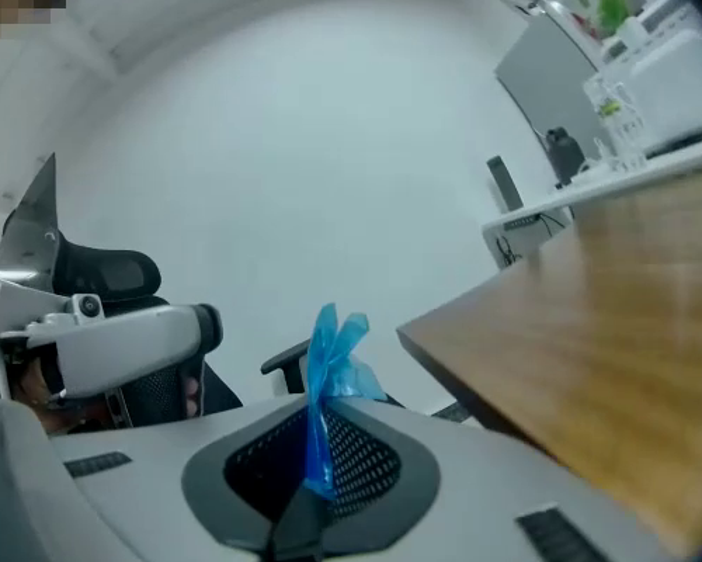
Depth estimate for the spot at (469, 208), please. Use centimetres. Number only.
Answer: 79.2
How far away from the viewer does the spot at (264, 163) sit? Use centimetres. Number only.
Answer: 70.2
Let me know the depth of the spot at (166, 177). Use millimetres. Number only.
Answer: 648
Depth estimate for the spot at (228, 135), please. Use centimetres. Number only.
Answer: 67.9
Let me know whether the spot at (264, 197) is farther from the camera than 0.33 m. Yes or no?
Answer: yes
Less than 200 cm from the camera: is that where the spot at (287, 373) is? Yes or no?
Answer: yes
